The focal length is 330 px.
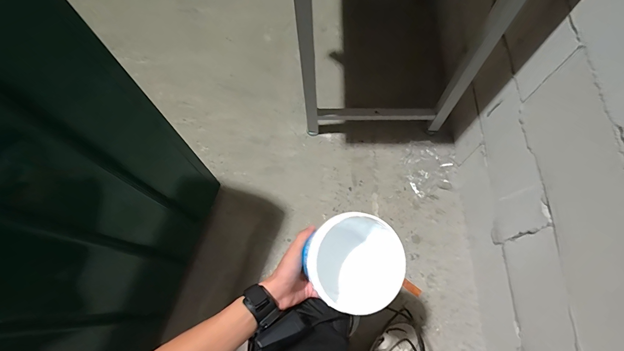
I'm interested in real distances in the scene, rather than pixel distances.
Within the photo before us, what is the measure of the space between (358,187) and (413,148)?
242 millimetres

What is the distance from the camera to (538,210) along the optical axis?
0.722m

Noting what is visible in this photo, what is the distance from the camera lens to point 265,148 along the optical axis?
1.145 m

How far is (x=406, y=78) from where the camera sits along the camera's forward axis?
1175 millimetres

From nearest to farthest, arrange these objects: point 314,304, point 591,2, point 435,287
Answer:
point 314,304, point 591,2, point 435,287

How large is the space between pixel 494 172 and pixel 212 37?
112.6 cm

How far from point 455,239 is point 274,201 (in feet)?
1.940

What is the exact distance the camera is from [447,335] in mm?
954

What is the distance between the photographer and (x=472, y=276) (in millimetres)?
1009

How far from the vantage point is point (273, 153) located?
114.5cm

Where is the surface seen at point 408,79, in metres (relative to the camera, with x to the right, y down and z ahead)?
(0.345, -0.345, 1.177)

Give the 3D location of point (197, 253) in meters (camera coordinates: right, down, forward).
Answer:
(-0.309, 0.212, 0.889)

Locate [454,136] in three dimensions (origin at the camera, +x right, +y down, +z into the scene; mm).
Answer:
(500, -137, 1153)

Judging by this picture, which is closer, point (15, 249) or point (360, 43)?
point (15, 249)

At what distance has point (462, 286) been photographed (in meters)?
1.005

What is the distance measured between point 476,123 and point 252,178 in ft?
2.416

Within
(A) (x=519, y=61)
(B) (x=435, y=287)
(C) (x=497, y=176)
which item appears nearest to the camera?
(A) (x=519, y=61)

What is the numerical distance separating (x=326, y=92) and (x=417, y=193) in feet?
1.568

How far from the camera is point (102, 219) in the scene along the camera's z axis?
79.3cm

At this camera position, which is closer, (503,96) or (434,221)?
(503,96)

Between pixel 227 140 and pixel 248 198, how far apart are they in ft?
0.712

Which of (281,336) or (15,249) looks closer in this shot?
(281,336)

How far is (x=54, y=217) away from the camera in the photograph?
2.300 ft
